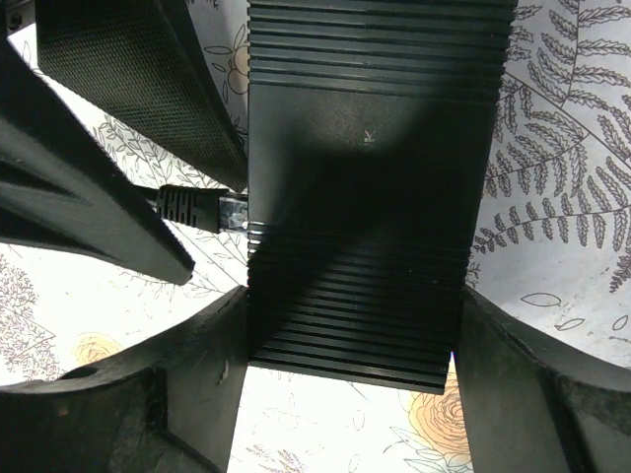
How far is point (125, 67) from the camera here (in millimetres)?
132

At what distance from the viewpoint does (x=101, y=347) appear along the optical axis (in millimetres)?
216

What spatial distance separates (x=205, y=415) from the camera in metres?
0.10

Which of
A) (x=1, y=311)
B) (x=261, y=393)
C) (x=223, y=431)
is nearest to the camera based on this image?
(x=223, y=431)

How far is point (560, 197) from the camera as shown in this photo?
127 millimetres

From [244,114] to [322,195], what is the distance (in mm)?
54

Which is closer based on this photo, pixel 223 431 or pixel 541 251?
pixel 223 431

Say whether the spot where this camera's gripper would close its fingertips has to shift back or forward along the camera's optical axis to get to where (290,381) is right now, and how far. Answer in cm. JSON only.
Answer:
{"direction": "forward", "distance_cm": 3.7}

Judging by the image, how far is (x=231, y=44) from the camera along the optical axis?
147mm

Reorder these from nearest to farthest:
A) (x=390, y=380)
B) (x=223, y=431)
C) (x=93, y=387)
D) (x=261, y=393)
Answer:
(x=93, y=387), (x=223, y=431), (x=390, y=380), (x=261, y=393)

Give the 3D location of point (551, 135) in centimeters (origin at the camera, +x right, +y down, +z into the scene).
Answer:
(7.1, -3.1, 12.3)

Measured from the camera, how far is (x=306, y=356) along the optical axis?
0.448ft

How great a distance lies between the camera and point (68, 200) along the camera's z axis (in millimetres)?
101

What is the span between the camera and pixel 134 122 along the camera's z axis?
14.7 centimetres

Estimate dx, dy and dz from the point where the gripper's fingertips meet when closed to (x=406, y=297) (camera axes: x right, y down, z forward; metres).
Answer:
(0.014, -0.002, -0.025)

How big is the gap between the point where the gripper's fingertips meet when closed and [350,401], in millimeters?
58

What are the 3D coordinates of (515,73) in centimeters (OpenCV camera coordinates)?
(5.9, -4.8, 12.1)

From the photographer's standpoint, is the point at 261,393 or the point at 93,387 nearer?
the point at 93,387

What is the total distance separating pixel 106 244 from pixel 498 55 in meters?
0.11

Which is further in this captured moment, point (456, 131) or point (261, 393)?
point (261, 393)

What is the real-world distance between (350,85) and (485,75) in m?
0.03

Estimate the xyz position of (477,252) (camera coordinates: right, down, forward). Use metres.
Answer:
(0.056, 0.006, 0.141)

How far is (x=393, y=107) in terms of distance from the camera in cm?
10.8

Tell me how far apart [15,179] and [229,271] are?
0.09m

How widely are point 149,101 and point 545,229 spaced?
13.2 cm

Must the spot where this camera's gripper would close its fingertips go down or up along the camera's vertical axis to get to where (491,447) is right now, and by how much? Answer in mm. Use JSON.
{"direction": "down", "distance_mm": 29}

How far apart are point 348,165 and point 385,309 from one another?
0.04 m
